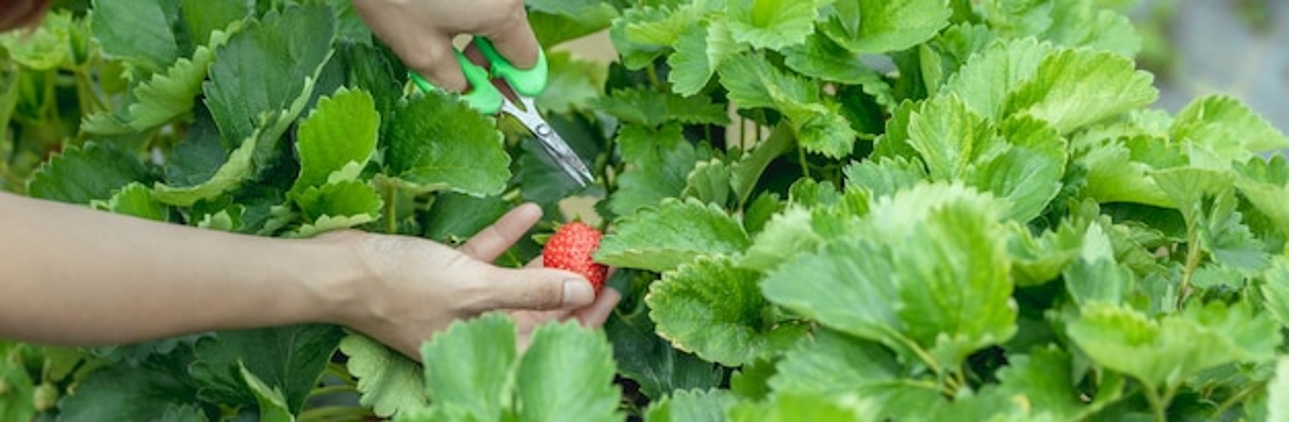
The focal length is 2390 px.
What's the physical length of the metal scissor blade at (550,141)? [meters] Reply in plain English.

Measured along its longest side, the metal scissor blade at (550,141) is about 0.07 m.

how long is the green leaf at (911,276) actually, not in the image
[meters] Reply in plain English.

The object referred to as the green leaf at (911,276) is roughly 0.11 m long.

